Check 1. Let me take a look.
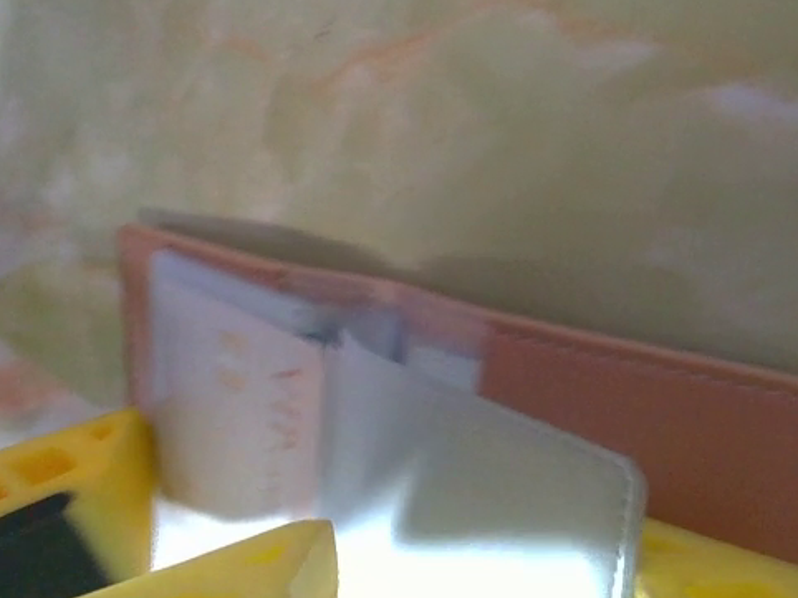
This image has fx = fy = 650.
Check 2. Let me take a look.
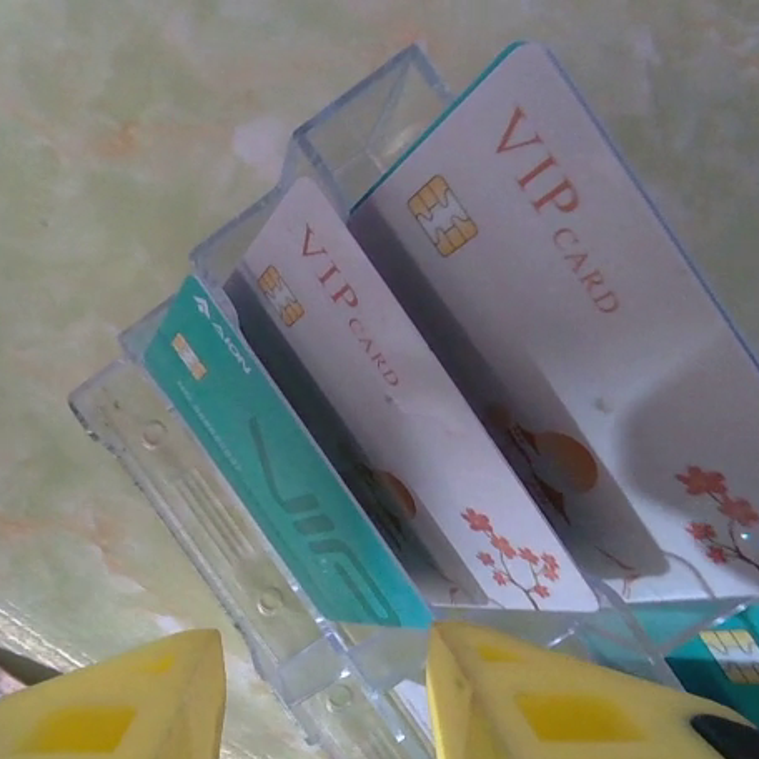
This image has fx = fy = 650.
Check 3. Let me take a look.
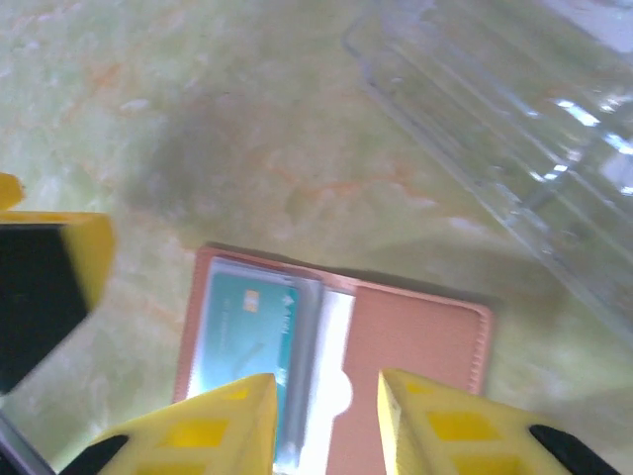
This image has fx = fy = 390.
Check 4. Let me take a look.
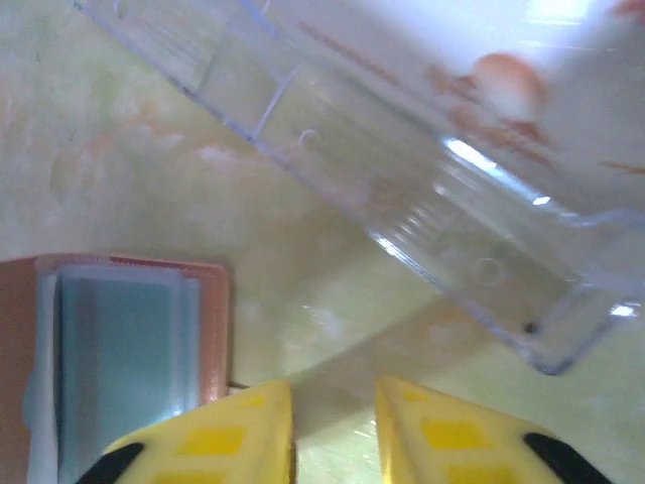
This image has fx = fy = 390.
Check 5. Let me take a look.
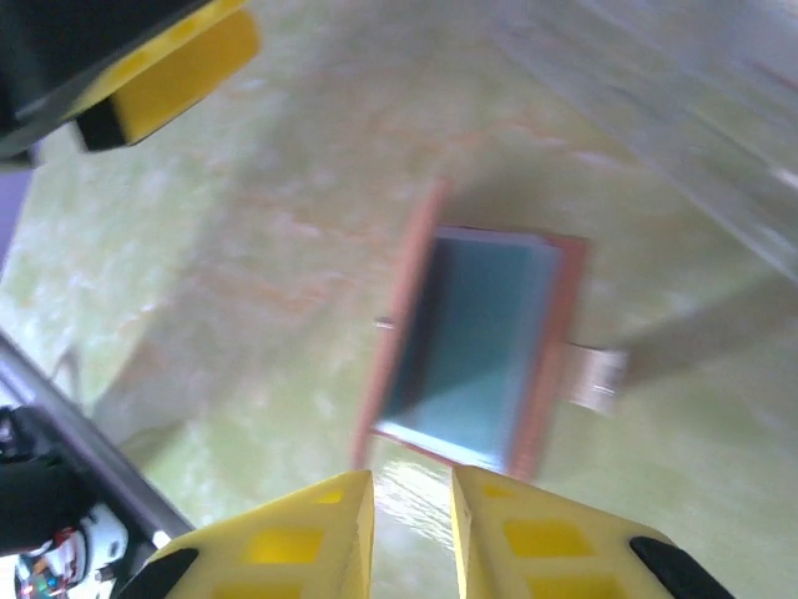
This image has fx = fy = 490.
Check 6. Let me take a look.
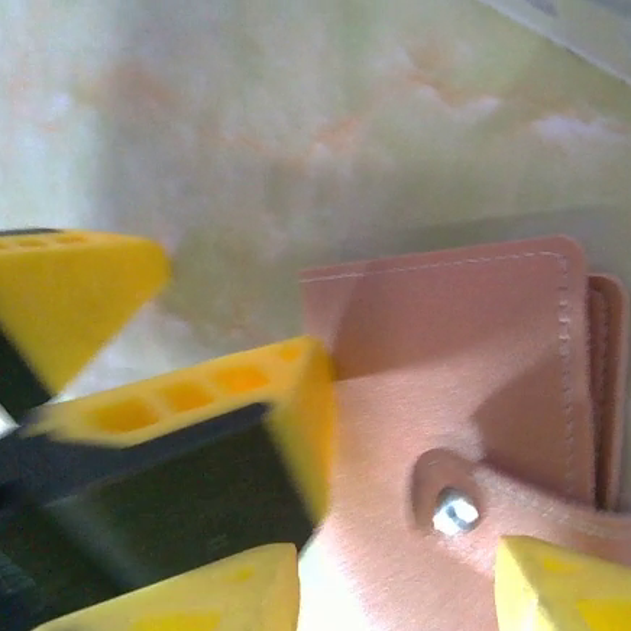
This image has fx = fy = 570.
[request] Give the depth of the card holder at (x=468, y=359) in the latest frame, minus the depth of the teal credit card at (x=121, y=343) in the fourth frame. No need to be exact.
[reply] -3 cm
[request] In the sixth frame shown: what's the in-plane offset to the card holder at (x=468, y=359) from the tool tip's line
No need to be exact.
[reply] 2 cm right, then 2 cm up
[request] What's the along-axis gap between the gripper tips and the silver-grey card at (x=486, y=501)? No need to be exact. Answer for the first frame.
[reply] 1 cm
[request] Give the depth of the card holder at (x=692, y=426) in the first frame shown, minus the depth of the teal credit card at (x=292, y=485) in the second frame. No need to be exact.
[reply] -5 cm
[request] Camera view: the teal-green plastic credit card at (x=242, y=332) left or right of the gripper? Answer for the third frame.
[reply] left
